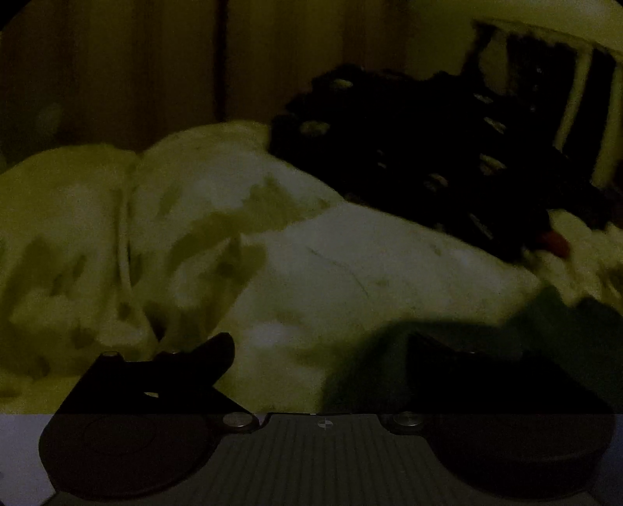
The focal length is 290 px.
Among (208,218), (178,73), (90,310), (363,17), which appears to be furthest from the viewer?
(363,17)

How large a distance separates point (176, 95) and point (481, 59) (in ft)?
5.90

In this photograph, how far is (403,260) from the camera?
239mm

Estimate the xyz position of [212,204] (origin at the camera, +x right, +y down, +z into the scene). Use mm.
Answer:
(-97, -51, 242)

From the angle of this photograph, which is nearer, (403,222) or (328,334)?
(328,334)

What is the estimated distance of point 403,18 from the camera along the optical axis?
1.71 metres

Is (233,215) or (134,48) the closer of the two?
(233,215)

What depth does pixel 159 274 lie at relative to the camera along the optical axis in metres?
0.20

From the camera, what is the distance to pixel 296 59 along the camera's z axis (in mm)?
1234

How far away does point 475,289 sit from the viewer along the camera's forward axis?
0.24 meters

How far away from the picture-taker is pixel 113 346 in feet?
0.56

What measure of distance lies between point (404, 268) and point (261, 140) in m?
0.29

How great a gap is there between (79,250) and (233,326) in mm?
162

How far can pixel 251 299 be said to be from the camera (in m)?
0.19

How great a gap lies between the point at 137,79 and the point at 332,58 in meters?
1.04

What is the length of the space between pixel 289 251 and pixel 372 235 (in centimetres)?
7.9

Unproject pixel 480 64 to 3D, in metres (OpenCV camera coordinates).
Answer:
(1.022, -1.278, 1.333)

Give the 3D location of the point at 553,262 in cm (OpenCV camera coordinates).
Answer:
(44.1, 0.1, 42.5)

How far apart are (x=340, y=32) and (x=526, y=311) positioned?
5.564ft

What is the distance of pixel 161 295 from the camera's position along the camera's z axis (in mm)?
200

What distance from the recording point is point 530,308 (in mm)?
239

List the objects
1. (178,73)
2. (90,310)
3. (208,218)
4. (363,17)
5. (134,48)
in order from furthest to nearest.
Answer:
(363,17) → (178,73) → (134,48) → (208,218) → (90,310)
